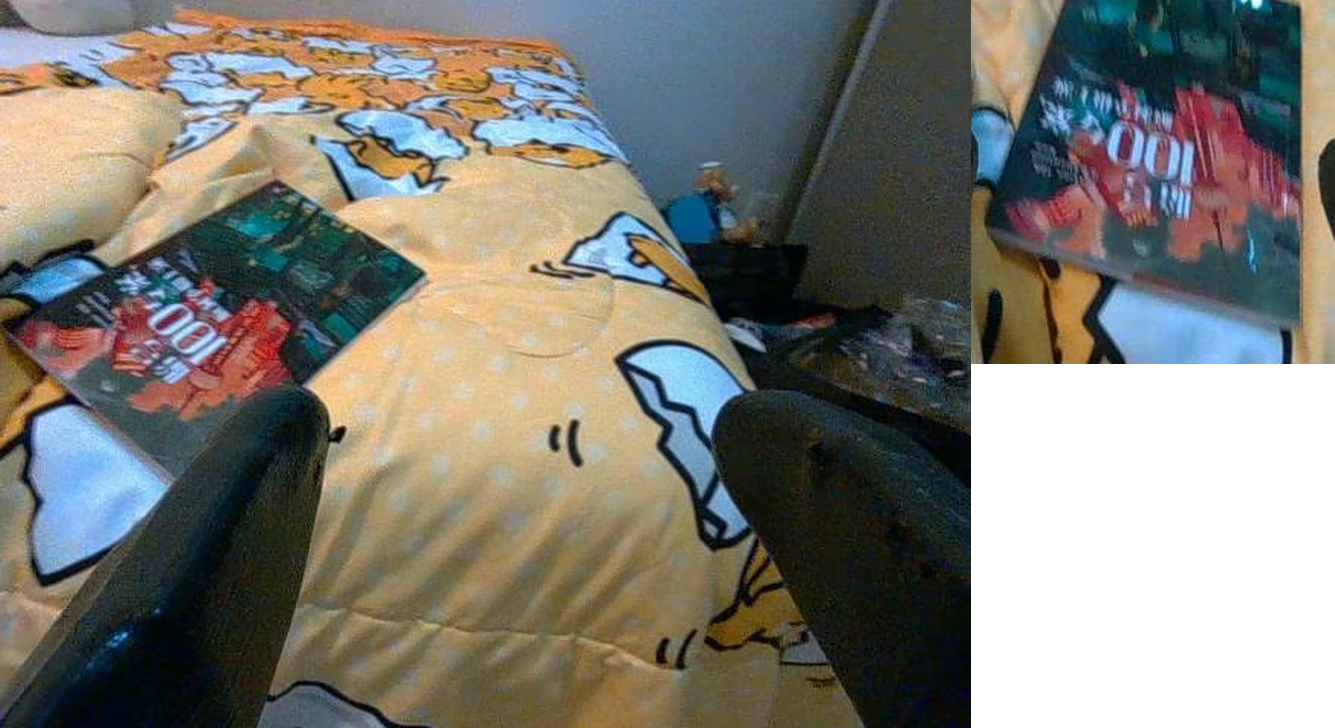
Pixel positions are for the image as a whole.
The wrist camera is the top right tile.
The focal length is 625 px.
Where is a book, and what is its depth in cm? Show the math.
Position in the image: (1172, 132)
Opposite edges: (1034, 88), (1300, 165)
Size in pixels = sqrt((1300 - 1034)^2 + (165 - 88)^2) = 277 px
Physical size ≈ 13.8 cm
Depth = focal length * physical size / size in pixels = 625 * 13.8 / 277 = 31.1 cm
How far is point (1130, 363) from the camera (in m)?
0.250
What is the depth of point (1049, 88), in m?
0.320
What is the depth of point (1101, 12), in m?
0.362
